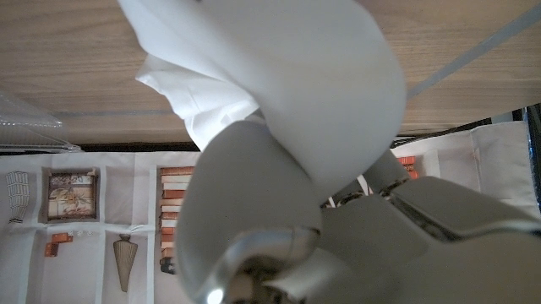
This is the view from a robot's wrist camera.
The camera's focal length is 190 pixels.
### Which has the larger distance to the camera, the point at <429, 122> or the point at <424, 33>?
The point at <429, 122>

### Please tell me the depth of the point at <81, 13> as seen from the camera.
Roughly 12.2 centimeters

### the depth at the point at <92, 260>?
Roughly 50.4 centimeters

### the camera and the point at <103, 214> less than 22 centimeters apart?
No

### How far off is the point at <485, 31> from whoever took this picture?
Roughly 14.0 centimeters

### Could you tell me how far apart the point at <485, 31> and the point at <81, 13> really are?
Roughly 28.4 centimeters

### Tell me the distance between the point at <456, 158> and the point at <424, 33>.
Roughly 44.4 centimeters

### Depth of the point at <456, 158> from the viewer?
Roughly 43.9 centimeters

